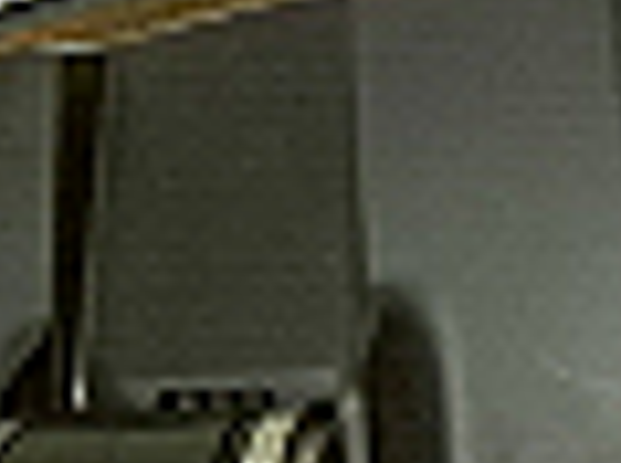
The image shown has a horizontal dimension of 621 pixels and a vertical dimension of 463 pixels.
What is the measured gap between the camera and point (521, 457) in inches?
16.32

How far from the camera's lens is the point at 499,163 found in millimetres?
451

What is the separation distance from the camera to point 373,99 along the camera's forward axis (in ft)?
1.576

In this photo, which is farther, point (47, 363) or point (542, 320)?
point (47, 363)

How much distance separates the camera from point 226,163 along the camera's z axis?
554 mm

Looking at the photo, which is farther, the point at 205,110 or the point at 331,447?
the point at 205,110

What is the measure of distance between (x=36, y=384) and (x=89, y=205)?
0.381 ft

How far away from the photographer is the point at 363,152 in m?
0.476

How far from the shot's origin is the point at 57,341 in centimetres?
53.5

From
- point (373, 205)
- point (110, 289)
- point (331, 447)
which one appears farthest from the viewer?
point (110, 289)

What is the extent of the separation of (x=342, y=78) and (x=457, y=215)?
128mm

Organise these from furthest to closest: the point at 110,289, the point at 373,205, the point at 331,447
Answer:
the point at 110,289
the point at 373,205
the point at 331,447

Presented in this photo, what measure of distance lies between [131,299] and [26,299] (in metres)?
0.061

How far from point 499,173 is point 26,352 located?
0.280 m

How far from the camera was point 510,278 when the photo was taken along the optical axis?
0.436 meters

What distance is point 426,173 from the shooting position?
0.461 m

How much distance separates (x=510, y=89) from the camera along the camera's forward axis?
0.457 metres

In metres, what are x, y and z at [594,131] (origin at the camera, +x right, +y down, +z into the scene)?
(0.127, -0.045, 0.440)

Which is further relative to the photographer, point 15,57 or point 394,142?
point 15,57

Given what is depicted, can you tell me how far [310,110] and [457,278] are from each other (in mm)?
149

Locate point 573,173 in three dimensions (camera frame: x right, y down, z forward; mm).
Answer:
(117, -26, 439)

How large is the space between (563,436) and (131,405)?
24.0cm

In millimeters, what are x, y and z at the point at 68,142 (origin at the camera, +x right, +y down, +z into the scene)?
(-148, -55, 570)
